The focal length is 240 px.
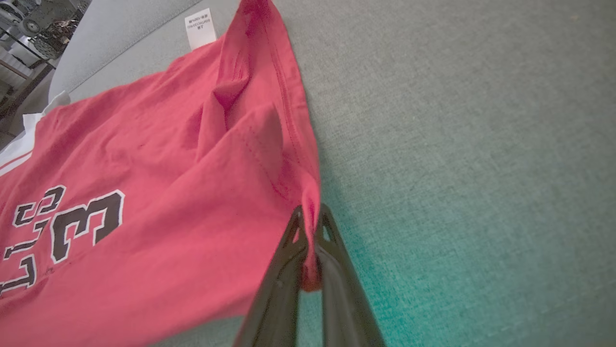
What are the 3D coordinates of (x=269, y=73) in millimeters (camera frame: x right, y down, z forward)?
(-27, -84, 166)

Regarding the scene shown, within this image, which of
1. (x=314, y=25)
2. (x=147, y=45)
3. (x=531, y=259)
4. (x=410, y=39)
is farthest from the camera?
(x=147, y=45)

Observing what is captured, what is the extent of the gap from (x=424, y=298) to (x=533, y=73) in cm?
13.4

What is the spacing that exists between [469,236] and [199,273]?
13.4cm

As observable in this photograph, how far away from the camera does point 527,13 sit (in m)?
0.136

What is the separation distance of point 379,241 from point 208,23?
0.235 metres

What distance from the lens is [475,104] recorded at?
0.416 ft

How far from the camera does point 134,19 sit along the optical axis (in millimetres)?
476

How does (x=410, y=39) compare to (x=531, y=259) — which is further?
(x=410, y=39)

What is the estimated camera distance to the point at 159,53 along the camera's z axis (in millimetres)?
256

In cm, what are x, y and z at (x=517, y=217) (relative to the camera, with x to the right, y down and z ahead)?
(9.5, 1.1, 10.5)

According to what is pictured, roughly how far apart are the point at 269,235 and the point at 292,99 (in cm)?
8.9

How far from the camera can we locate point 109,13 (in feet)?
1.730

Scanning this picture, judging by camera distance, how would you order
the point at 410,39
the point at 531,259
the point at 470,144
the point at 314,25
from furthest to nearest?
the point at 314,25 → the point at 410,39 → the point at 470,144 → the point at 531,259

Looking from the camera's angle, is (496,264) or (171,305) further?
(171,305)

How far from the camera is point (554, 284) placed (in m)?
0.094

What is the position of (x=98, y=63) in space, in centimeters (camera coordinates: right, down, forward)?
(-44.7, -27.5, 48.5)

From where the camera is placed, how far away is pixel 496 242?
0.104 meters

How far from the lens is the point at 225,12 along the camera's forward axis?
0.245m

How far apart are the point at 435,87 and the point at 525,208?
0.259ft

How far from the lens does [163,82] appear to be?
0.196 meters

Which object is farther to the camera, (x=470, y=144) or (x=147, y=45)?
(x=147, y=45)

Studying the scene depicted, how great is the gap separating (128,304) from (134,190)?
0.077 metres
